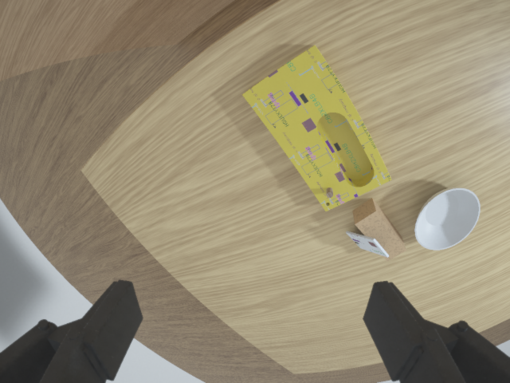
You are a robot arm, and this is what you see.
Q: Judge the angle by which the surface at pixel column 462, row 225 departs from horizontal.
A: Around 52 deg.
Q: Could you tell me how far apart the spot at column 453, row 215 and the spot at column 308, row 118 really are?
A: Around 324 mm.
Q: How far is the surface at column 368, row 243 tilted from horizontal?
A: Around 48 deg.
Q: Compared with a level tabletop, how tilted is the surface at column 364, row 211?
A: Around 90 deg.
